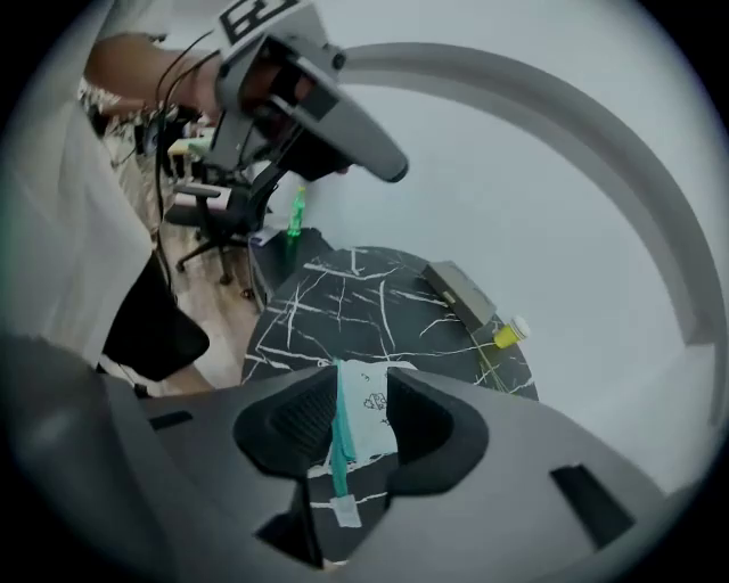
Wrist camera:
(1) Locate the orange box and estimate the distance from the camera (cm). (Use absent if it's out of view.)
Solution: absent
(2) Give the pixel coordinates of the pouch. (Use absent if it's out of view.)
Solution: x=367, y=420
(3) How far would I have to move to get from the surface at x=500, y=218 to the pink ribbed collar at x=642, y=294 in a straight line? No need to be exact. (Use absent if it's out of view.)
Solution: absent
